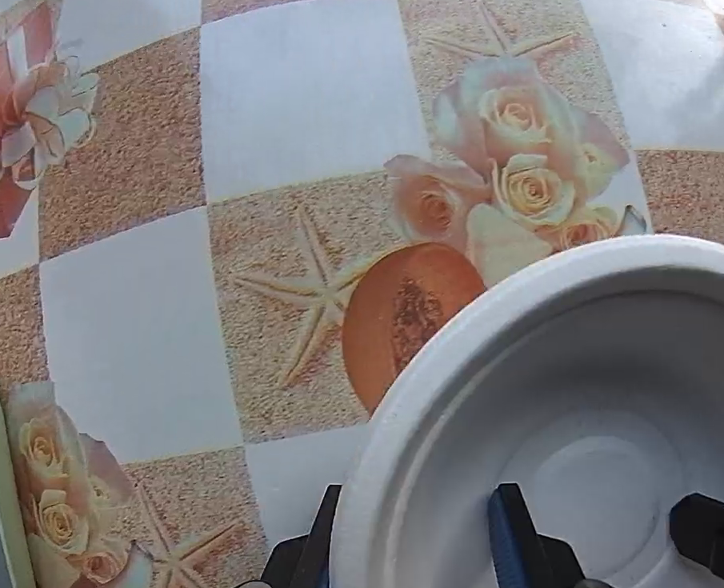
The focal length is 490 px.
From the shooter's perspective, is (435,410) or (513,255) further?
(513,255)

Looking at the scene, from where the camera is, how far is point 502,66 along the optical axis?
0.12 m

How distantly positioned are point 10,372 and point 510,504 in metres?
0.14

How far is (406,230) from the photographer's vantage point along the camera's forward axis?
11.3 centimetres

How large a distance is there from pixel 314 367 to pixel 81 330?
66 millimetres

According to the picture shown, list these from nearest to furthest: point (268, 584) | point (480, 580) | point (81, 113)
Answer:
point (268, 584) < point (480, 580) < point (81, 113)

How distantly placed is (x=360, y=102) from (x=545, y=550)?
0.11 metres

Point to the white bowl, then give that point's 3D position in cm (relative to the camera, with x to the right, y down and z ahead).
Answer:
[626, 440], at (6.8, 3.6, 11.0)

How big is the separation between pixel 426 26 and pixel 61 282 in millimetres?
119

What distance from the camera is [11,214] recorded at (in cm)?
12.4

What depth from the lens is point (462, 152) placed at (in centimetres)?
11.4

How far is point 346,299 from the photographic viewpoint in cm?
11.2

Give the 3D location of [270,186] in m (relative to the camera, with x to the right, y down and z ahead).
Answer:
(-0.022, -0.026, 0.116)

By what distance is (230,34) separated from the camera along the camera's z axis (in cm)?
12.3

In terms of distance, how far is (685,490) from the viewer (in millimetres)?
106

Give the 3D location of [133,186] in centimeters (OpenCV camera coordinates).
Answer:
(-6.1, -3.1, 12.0)

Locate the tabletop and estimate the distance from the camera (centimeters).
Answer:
[306, 72], 11.9 centimeters

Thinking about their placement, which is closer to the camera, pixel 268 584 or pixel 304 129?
pixel 268 584

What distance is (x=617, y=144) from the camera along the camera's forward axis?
11.1 centimetres
